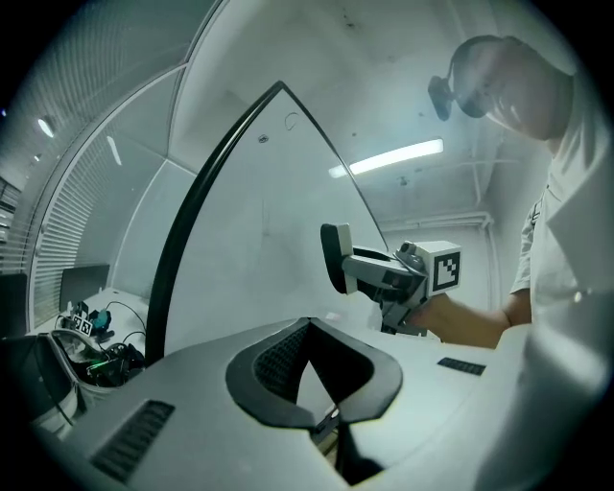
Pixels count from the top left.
the spot at (305,268) z distance from camera	275 millimetres
depth reading for the spot at (230,247)	165 millimetres
depth reading for the spot at (298,315)	253 millimetres
the spot at (212,302) z-depth	142 millimetres
depth reading for the spot at (406,264)	198 millimetres
the spot at (397,320) depth (from camera)	198 millimetres
